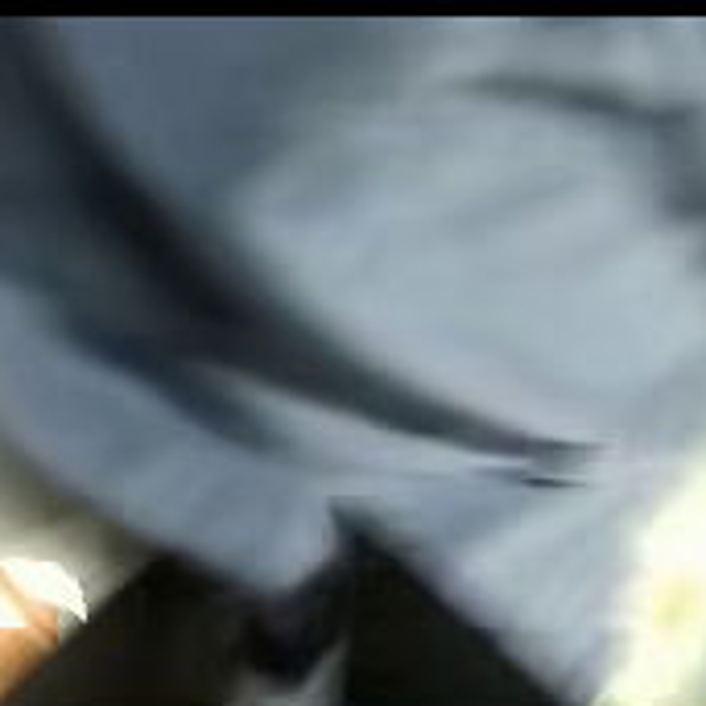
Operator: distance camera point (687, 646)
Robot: about 42.8 centimetres
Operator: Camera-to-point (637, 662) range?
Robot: about 39.1 centimetres
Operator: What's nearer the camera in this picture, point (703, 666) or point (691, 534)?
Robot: point (691, 534)
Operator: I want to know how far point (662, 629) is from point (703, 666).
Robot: about 8.0 centimetres
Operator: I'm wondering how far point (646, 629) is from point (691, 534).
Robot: about 4.1 centimetres
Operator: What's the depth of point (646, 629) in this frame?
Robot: about 38.3 centimetres
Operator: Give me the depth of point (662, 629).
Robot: about 39.6 centimetres
